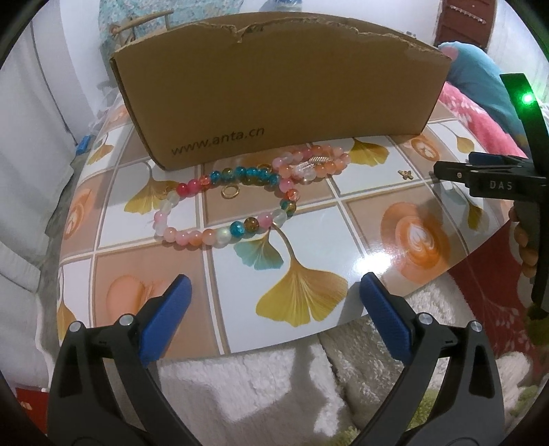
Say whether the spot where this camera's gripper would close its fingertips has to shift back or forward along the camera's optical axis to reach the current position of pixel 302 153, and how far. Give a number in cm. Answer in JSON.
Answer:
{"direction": "forward", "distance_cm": 3.5}

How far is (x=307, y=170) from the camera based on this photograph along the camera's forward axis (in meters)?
0.159

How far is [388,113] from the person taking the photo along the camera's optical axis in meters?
0.169

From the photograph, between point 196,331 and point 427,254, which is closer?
point 196,331

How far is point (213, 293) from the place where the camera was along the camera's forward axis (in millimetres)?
112

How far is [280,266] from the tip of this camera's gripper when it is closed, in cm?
1.2

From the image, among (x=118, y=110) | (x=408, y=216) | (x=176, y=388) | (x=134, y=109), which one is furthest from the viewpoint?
(x=118, y=110)

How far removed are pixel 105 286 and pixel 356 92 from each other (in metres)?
0.243

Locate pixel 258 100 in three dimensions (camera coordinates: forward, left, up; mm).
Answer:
(132, 12, 84)

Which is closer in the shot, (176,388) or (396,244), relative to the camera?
(176,388)

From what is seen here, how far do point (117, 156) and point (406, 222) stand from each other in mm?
290

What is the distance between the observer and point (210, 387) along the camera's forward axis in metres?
0.083

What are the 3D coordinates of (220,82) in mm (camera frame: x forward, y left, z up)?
(112, 36, 88)

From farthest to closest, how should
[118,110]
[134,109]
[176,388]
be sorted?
[118,110]
[134,109]
[176,388]

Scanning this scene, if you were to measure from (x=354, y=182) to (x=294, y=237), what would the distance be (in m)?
0.070

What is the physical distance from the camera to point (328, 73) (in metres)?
0.123

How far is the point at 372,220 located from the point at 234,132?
0.399 ft

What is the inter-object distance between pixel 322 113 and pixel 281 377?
18.7 cm

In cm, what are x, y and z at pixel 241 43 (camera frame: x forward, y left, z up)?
(9.1, 2.0, 10.3)

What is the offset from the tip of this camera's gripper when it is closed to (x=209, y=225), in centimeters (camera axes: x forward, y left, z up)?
(0.6, 4.4, 3.1)

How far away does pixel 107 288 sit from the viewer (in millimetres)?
107

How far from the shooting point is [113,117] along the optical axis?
0.242 m

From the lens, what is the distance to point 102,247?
0.405 feet

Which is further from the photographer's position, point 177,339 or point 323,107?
point 323,107

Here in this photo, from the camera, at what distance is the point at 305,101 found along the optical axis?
14.1 centimetres

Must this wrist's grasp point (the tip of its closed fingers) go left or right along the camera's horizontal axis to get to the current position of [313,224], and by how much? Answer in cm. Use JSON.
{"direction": "right", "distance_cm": 2.5}

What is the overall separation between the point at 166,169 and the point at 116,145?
11.5cm
